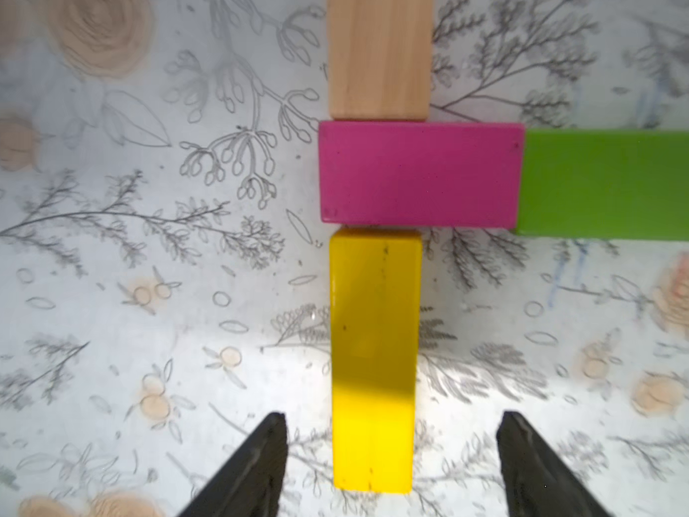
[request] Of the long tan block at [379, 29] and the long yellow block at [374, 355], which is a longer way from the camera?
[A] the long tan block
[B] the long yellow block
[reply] B
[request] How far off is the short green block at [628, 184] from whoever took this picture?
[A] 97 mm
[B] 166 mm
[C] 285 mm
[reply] A
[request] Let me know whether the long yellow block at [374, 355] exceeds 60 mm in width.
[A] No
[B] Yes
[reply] A
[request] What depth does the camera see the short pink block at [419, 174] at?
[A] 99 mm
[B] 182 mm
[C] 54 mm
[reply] A
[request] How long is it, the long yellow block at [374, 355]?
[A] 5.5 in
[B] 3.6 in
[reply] B
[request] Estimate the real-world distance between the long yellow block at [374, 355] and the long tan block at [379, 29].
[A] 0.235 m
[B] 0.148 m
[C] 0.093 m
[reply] C
